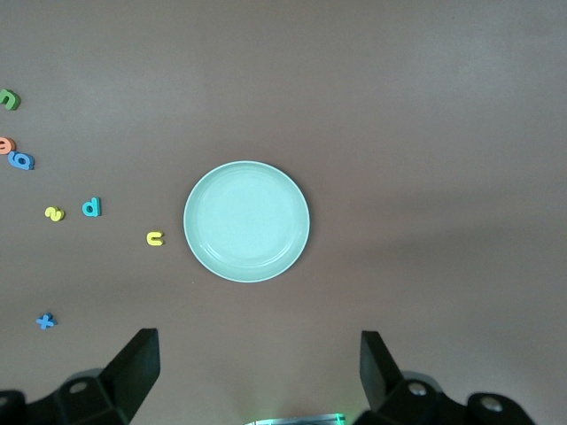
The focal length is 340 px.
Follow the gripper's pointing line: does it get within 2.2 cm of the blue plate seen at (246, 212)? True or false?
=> False.
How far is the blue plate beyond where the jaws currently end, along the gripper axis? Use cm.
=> It's 40.0 cm.
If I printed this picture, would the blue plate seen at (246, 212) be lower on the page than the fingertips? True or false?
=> False.
